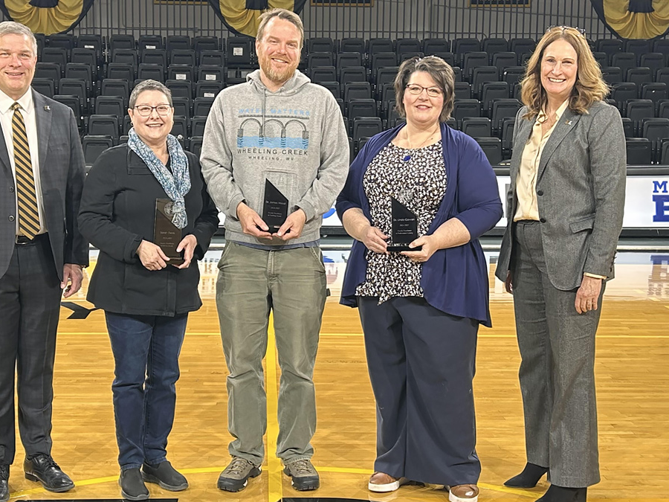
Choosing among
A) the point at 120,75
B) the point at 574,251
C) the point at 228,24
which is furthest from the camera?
the point at 228,24

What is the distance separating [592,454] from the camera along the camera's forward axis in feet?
9.32

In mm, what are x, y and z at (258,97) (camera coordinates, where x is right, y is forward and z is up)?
(-263, 2986, 529)

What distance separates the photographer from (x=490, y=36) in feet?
49.3

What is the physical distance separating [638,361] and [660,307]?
1.52 metres

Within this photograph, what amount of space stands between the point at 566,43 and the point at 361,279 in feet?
3.29

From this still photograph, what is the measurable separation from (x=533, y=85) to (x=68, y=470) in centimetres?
211

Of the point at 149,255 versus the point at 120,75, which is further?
the point at 120,75

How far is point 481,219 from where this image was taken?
2846 mm

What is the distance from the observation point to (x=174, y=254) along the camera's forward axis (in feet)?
9.35

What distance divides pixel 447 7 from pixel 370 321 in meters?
13.3

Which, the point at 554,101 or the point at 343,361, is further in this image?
the point at 343,361

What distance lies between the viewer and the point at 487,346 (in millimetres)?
5056

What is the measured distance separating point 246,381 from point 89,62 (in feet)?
33.5

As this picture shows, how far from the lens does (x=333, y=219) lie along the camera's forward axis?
8.76 m

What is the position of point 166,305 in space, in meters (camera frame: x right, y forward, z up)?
(-0.56, 2.86, -0.18)

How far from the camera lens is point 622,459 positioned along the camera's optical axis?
11.0ft

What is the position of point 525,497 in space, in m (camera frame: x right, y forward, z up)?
(0.65, 3.00, -0.85)

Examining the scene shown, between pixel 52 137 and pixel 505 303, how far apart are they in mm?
4021

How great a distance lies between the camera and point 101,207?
284cm

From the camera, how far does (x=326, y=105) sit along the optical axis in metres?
3.01

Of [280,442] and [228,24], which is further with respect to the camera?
[228,24]

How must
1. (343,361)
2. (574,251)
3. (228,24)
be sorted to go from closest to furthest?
(574,251)
(343,361)
(228,24)
